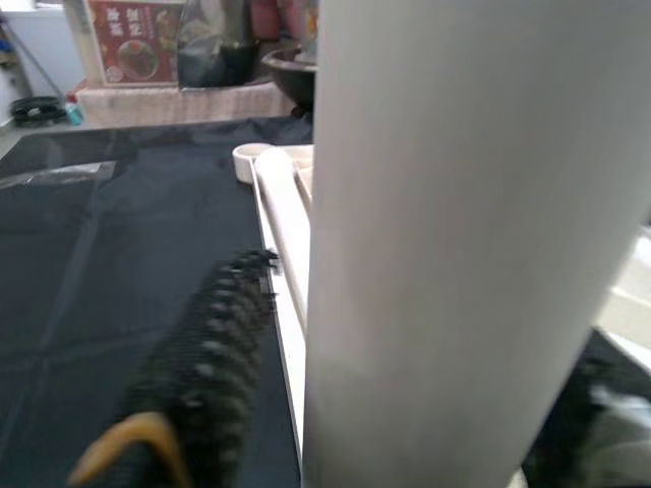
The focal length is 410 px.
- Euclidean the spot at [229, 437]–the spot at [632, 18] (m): 0.074
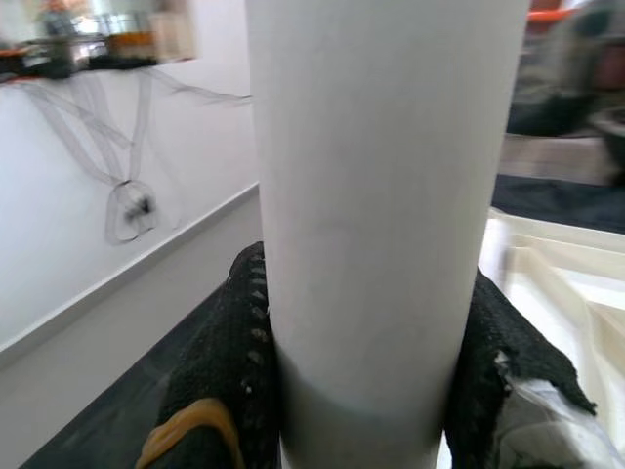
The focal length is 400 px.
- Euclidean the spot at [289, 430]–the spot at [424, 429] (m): 0.023
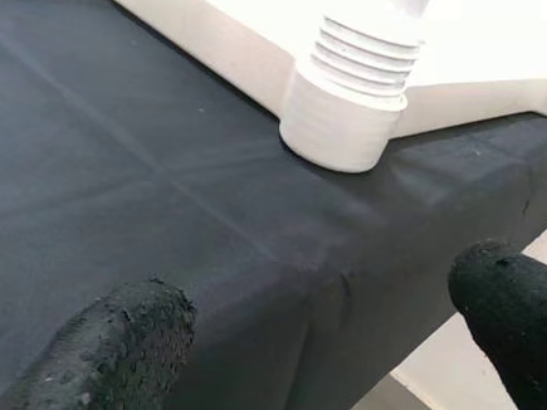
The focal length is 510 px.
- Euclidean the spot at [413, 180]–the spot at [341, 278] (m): 0.097
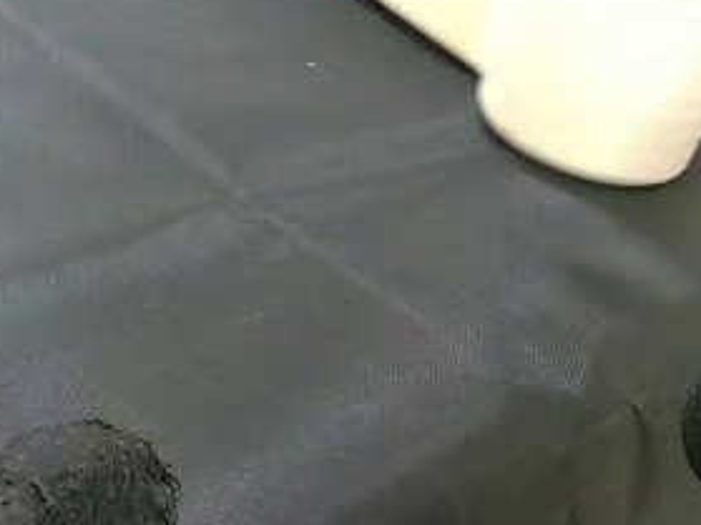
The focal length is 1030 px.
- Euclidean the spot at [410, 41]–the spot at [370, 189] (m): 0.086
